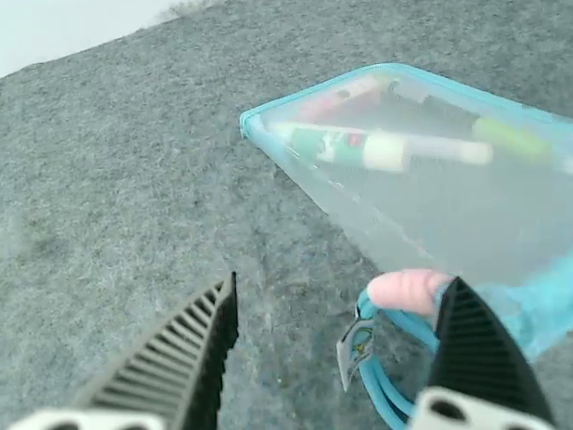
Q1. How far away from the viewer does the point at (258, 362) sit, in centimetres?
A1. 19.3

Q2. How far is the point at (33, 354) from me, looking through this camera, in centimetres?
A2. 21.1

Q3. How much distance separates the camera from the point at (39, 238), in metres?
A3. 0.242

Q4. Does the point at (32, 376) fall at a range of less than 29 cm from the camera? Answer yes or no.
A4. Yes.

